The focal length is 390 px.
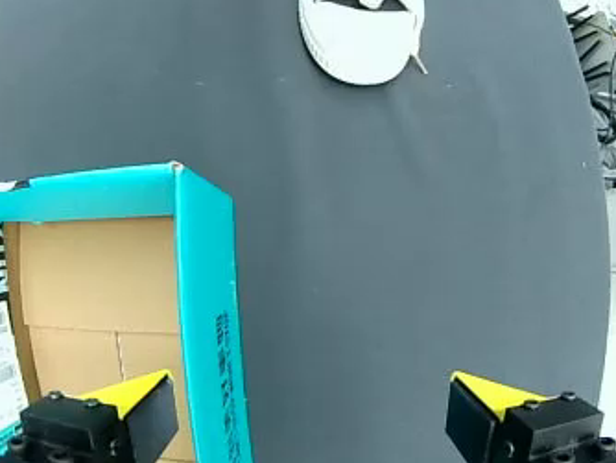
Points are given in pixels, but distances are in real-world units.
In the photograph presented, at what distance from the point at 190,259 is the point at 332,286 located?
0.156m

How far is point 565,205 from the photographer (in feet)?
1.037

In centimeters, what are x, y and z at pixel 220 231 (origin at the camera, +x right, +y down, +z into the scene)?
(-5.9, 0.0, 25.7)

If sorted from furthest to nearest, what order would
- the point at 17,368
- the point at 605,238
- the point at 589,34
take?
the point at 589,34, the point at 605,238, the point at 17,368

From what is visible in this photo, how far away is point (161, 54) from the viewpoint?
314 mm

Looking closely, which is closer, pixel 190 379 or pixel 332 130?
pixel 190 379

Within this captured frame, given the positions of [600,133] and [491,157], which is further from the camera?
[600,133]

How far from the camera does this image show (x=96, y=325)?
1.009ft

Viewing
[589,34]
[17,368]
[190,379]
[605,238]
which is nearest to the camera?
[190,379]

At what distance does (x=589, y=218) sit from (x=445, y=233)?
0.165 meters

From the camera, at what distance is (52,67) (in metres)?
0.314

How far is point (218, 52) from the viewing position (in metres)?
0.315

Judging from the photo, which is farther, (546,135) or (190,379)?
(546,135)

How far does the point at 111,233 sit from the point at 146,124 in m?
0.100

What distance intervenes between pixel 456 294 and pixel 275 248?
0.518 feet

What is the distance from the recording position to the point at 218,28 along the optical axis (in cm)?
31.5

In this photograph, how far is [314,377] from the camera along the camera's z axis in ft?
1.025

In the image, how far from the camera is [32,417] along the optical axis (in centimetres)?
6.3

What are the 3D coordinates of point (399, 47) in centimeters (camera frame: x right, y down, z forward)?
(7.4, -15.1, 28.7)

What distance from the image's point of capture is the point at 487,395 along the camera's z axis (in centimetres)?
8.8

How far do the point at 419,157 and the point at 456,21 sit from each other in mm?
149

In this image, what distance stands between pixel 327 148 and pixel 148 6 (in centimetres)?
23.2

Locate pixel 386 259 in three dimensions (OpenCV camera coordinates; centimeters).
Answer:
(6.4, 2.2, 31.4)
